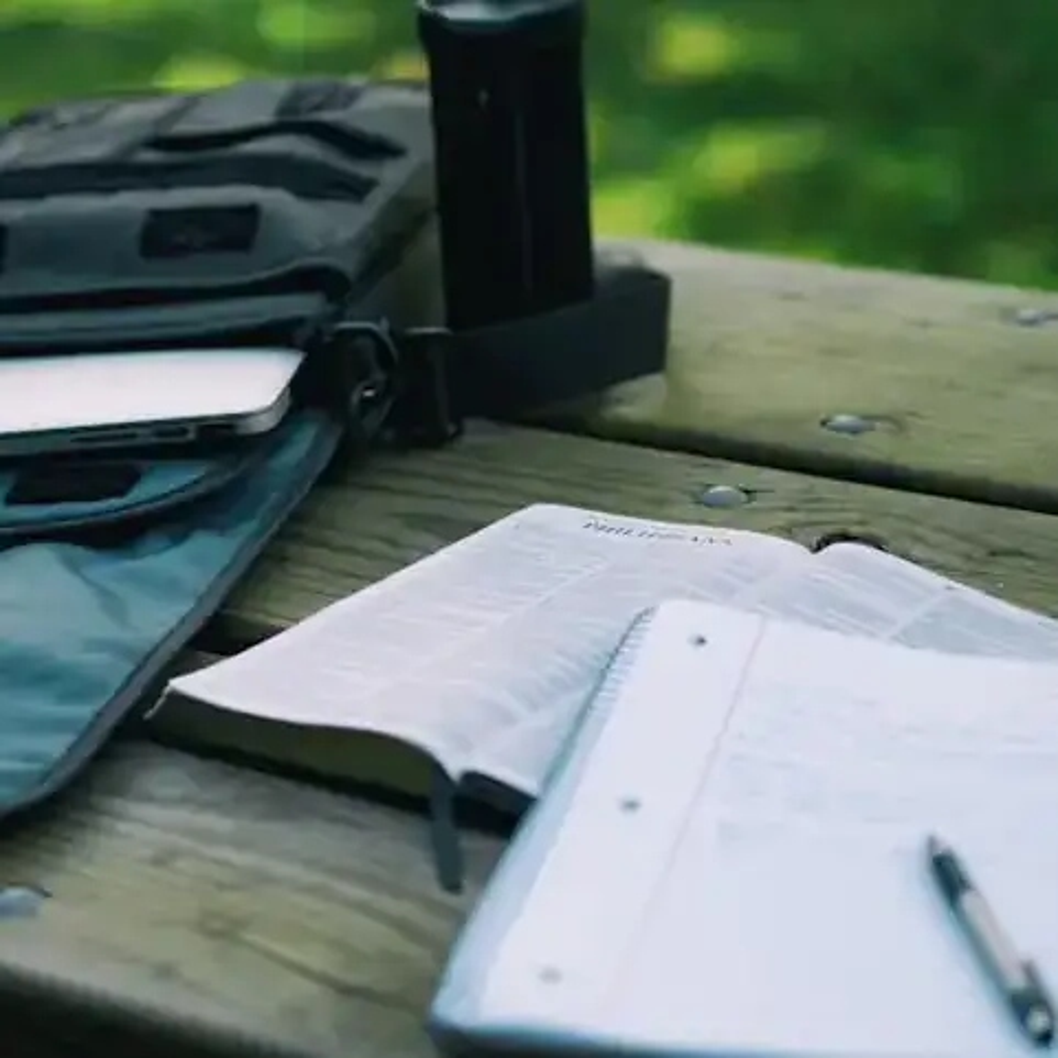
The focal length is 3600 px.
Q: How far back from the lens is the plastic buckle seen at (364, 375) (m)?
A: around 1.45 m
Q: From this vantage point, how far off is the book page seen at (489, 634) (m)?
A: around 1.25 m
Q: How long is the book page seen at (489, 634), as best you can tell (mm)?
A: around 220 mm
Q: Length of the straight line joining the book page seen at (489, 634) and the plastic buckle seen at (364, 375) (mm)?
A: around 225 mm
